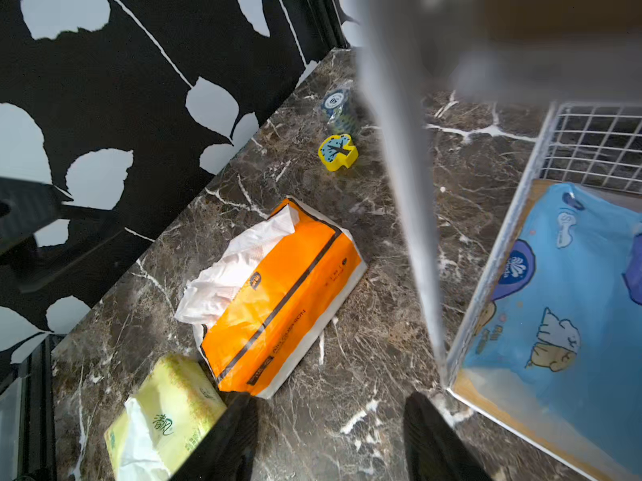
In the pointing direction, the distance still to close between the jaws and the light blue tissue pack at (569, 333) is 0.073 m.
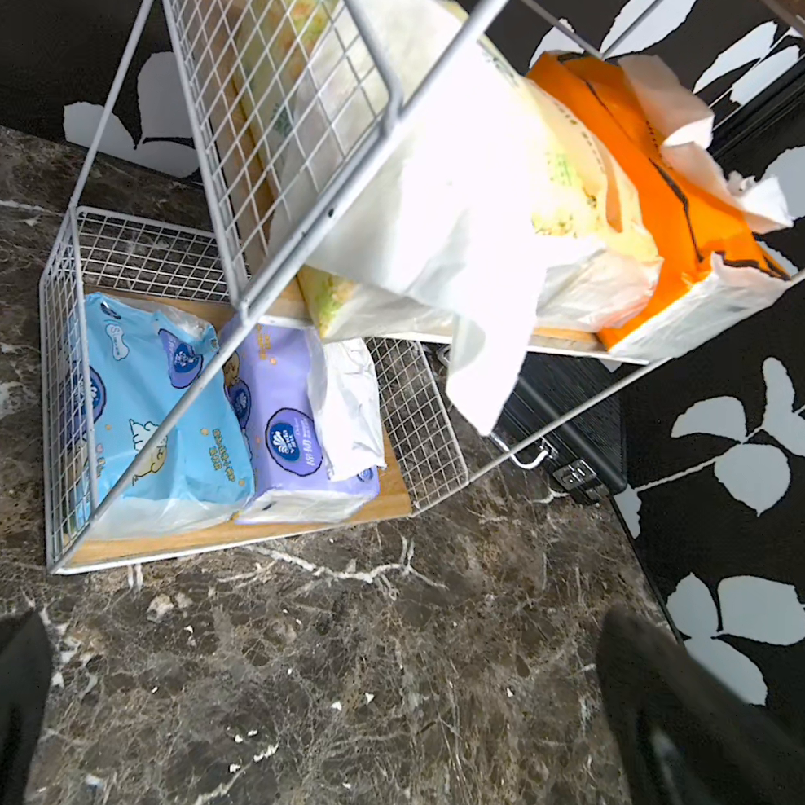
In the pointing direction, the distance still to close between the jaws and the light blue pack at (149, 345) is 0.248 m.
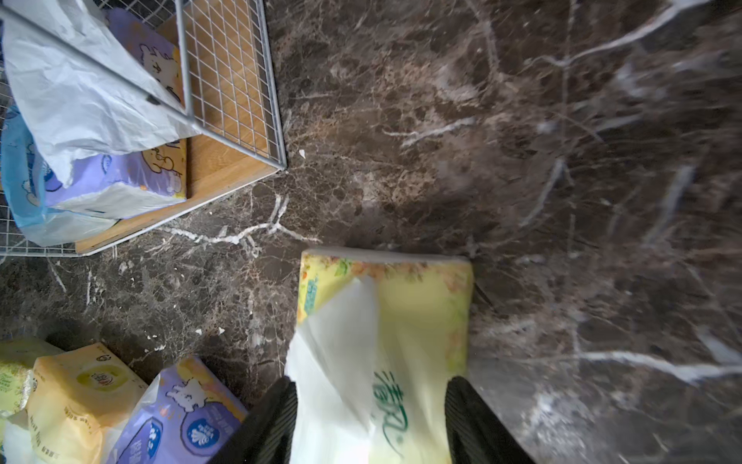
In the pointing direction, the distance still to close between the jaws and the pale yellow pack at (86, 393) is 0.083 m.
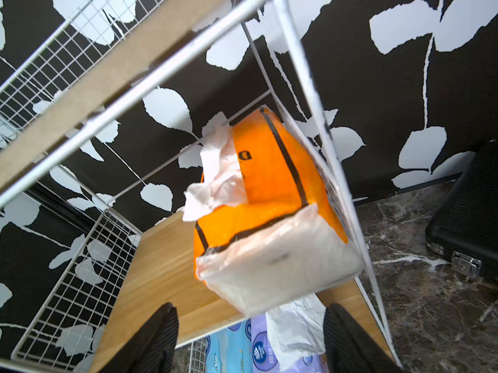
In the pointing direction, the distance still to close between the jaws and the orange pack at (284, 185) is 0.051 m.
